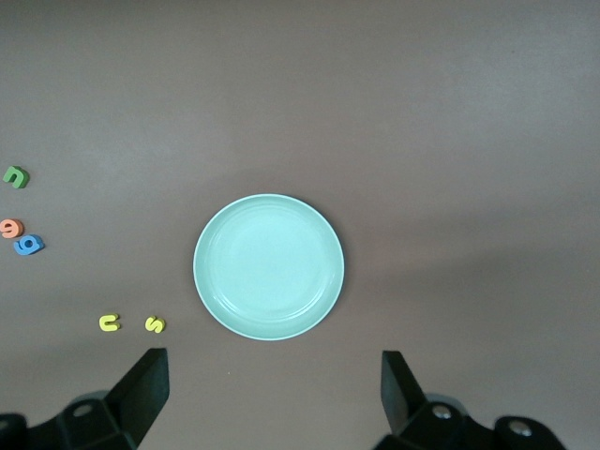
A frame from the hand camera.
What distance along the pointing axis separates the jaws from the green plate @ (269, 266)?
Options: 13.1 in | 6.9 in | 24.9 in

13.1 in

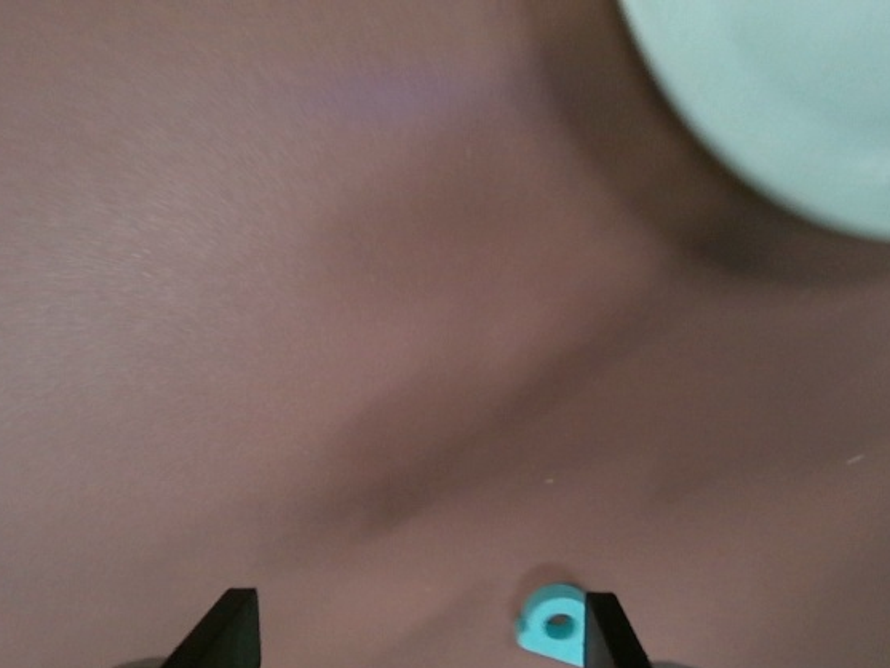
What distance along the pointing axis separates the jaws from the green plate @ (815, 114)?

0.9 in

